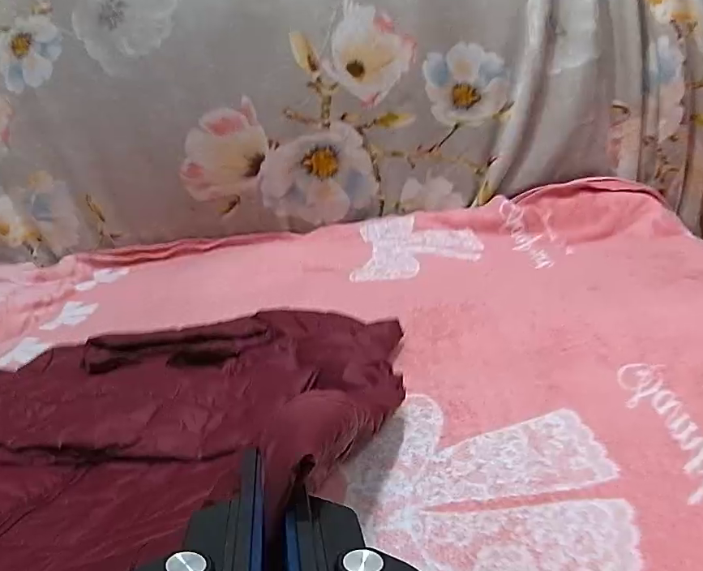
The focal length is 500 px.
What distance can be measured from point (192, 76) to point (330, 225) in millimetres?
396

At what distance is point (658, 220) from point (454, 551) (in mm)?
774

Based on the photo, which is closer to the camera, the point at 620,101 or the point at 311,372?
the point at 311,372

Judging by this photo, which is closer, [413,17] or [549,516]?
[549,516]

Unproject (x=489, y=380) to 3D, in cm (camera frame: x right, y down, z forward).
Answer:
(12.6, 8.3, 43.6)

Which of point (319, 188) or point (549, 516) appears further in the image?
point (319, 188)

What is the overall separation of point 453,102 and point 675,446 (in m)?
0.739

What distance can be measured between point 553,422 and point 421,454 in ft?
0.364

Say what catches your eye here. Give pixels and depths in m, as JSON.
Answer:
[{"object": "pink fleece blanket", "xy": [633, 445], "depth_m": 0.318}, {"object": "grey floral curtain", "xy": [269, 39], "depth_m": 0.807}]

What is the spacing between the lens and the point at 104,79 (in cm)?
80.7

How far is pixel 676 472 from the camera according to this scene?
0.280 meters

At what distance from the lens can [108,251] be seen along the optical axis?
999 mm

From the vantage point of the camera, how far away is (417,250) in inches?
32.69

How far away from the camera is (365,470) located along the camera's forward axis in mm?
348

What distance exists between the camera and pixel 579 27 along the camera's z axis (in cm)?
78.6

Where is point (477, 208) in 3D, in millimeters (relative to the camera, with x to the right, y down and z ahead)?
(244, -151, 942)

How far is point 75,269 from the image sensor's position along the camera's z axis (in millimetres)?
978

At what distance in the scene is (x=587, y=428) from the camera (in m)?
0.349
